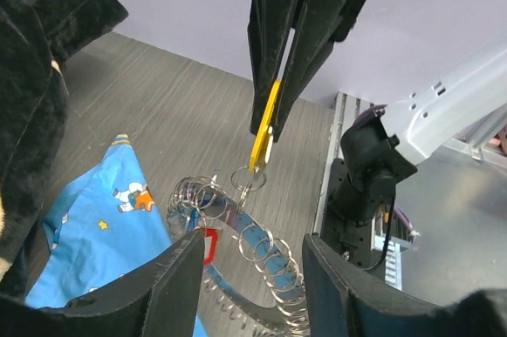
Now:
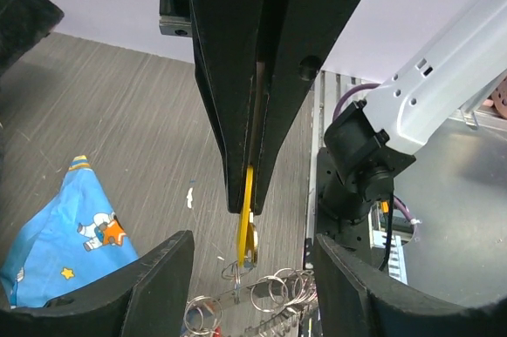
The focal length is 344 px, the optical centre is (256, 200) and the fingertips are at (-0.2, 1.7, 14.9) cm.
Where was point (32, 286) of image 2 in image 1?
[73, 230]
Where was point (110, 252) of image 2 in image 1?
[139, 216]
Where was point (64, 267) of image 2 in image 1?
[100, 220]
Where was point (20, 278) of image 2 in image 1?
[64, 220]
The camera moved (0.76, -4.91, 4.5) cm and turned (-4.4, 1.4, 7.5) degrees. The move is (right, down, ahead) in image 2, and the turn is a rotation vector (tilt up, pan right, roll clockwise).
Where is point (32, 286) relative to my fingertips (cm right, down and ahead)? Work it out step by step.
Same point in image 1: (73, 230)
Lens distortion: small
Corrected for the turn = (73, 230) rotated by (4.4, -1.4, -7.5) degrees = (67, 228)
Disparity in y = 228 - 286 = -58 px
Pixels from centre = 228 - 200 = 28 px
Depth = (focal length · move down - pixels from centre · move ahead) / disparity = (344 · (-4.91) - 28 · 4.5) / (-58) = (-1689.04 - 126) / (-58) = -1815.04 / (-58) = 31.3 cm
Right of the camera ≈ -20.7 cm
Down from the camera ≈ 8.1 cm
Offset = (right, down, depth) - fingertips = (-20.7, 8.1, 31.3) - (-0.2, 1.7, 14.9) = (-20.5, 6.4, 16.4) cm
Between the fingers? no
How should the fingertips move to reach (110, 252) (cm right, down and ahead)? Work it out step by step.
Same point in image 1: (139, 216)
Lens distortion: small
Corrected for the turn = (139, 216) rotated by (4.4, -1.4, -7.5) degrees = (131, 205)
Disparity in y = 205 - 252 = -47 px
Pixels from centre = 205 - 200 = 5 px
Depth = (focal length · move down - pixels from centre · move ahead) / disparity = (344 · (-4.91) - 5 · 4.5) / (-47) = (-1689.04 - 22.5) / (-47) = -1711.54 / (-47) = 36.4 cm
Right of the camera ≈ -15.6 cm
Down from the camera ≈ 5.6 cm
Offset = (right, down, depth) - fingertips = (-15.6, 5.6, 36.4) - (-0.2, 1.7, 14.9) = (-15.4, 3.9, 21.5) cm
Between the fingers? no
